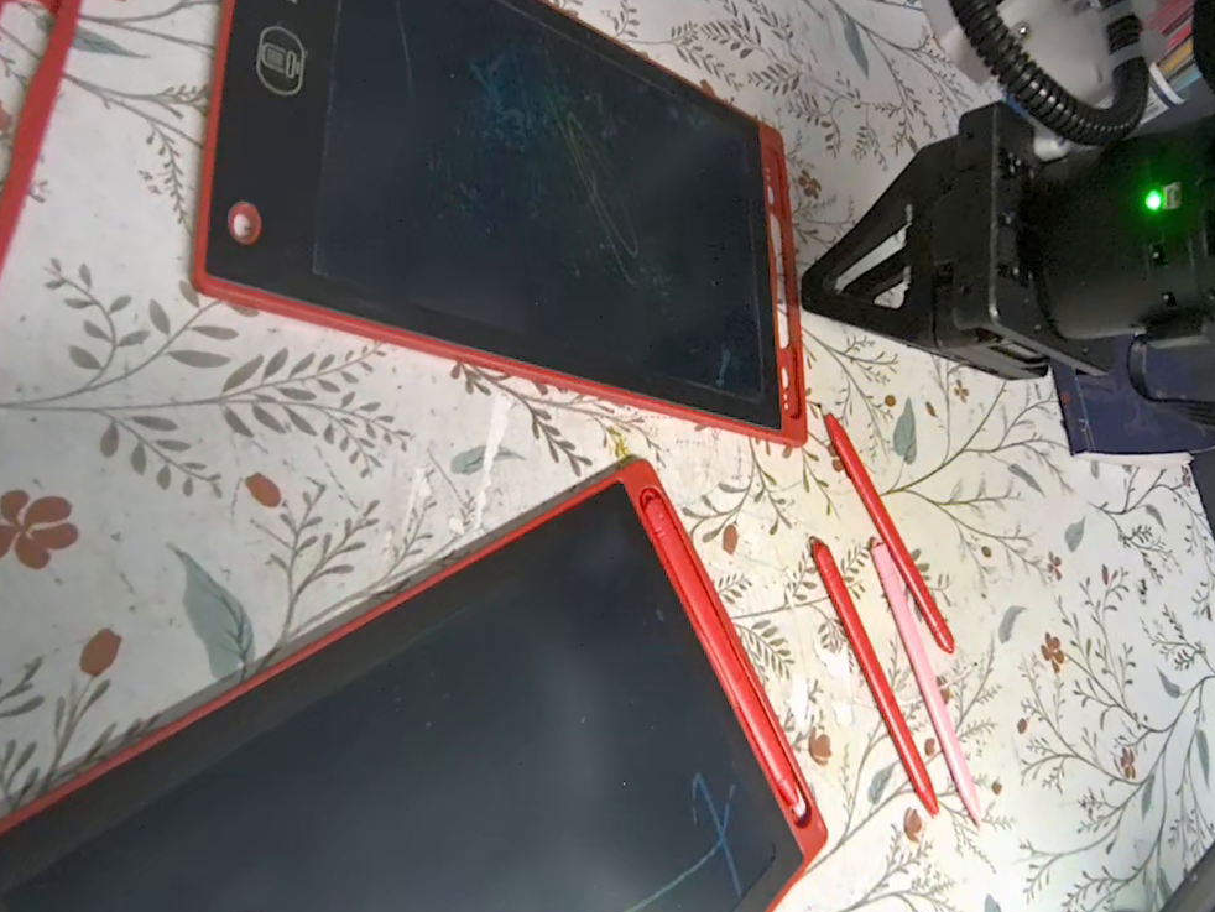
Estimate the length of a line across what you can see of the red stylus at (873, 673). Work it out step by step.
Actual size: about 11.5 cm
Opposite edges: (815, 540), (936, 814)
Apparent size = sqrt((936 - 815)^2 + (814 - 540)^2) = 300 px
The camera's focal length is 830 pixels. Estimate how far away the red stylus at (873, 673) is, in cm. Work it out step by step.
Depth = focal length * actual size / apparent size = 830 * 11.5 / 300 = 31.8 cm
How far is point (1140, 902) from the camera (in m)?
0.415
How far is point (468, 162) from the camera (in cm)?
27.2
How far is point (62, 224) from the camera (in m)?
0.198
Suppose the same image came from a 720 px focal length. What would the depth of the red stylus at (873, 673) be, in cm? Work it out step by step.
Depth = focal length * actual size / apparent size = 720 * 11.5 / 300 = 27.6 cm
